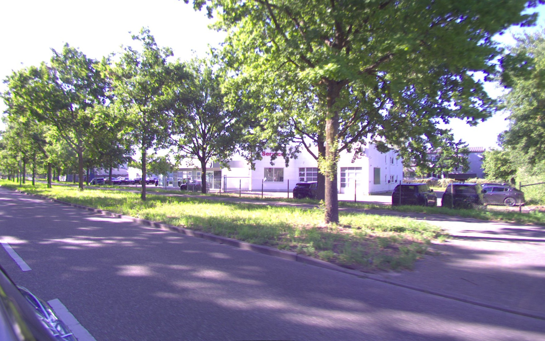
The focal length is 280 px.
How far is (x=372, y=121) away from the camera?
16251 mm

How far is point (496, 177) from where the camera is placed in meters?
48.0

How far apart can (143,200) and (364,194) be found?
27037mm

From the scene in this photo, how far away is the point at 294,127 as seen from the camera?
15635mm

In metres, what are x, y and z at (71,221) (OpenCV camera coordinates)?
(-6.78, 1.73, 9.75)

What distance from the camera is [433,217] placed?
1010 centimetres

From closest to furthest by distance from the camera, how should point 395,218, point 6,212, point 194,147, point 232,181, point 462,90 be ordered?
point 462,90 → point 395,218 → point 6,212 → point 194,147 → point 232,181

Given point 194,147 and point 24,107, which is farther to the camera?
point 194,147

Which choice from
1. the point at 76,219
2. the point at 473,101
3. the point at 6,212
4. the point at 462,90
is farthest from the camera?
the point at 6,212

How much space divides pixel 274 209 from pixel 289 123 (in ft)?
17.8

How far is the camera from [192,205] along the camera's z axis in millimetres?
13456

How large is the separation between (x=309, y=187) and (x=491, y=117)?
52.4 feet

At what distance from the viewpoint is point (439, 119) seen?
1391cm

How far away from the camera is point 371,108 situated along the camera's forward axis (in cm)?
1404

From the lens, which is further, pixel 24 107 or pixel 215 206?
pixel 24 107

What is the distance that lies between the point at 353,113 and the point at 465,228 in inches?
361

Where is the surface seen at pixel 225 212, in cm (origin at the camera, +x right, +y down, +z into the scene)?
(-173, 172, 1156)

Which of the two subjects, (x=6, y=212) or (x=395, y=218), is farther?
(x=6, y=212)

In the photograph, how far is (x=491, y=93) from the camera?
263 inches

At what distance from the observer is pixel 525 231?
24.5 ft

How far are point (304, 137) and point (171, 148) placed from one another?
14.4m

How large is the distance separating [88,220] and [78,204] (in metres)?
6.32

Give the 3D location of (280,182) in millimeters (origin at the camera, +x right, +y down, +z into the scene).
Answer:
(1688, 1872, 41058)
